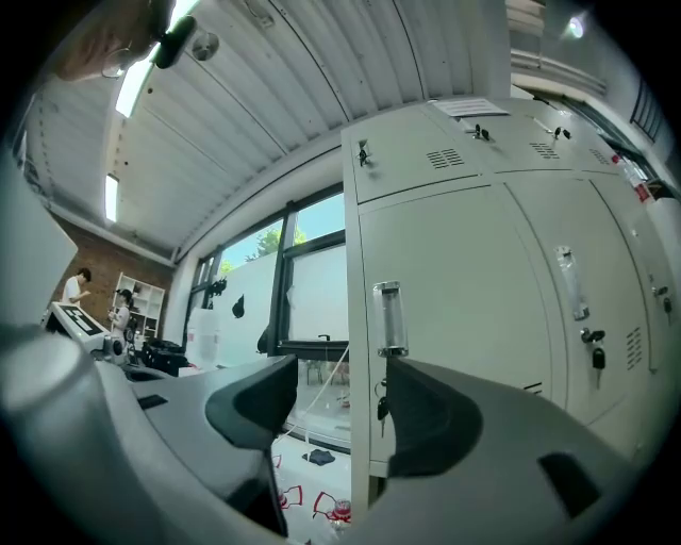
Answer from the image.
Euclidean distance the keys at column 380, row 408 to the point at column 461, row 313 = 15.8 centimeters
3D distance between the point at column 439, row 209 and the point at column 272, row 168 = 187.8 centimeters
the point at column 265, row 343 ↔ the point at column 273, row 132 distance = 196.1 centimeters
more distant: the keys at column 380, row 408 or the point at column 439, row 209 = the point at column 439, row 209
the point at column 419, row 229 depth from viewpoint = 24.3 centimeters
